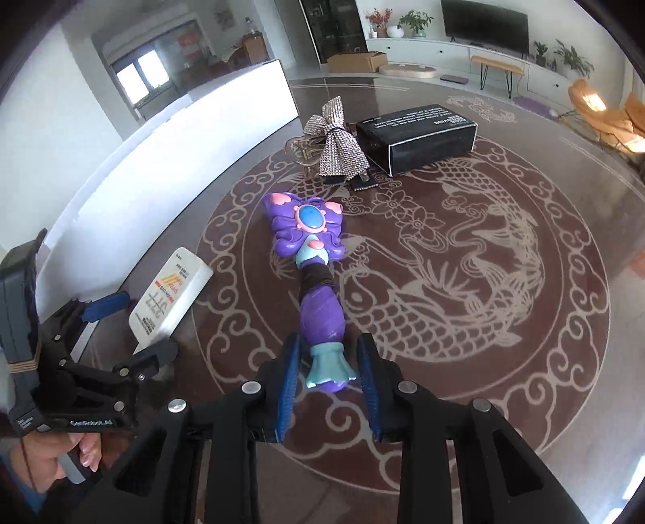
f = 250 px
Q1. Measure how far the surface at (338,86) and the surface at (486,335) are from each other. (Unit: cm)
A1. 49.4 cm

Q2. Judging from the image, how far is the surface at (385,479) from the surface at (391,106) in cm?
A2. 38.9 cm

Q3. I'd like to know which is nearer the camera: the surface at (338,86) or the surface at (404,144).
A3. the surface at (404,144)

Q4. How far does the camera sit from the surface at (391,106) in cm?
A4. 27.7 cm

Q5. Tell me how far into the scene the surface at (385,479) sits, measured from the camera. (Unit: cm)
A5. 8.5 cm

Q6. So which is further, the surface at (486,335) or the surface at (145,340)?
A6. the surface at (145,340)

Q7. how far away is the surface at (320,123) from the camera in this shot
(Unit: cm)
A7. 16.6 cm

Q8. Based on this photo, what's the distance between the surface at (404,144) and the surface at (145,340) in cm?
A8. 24.5 cm

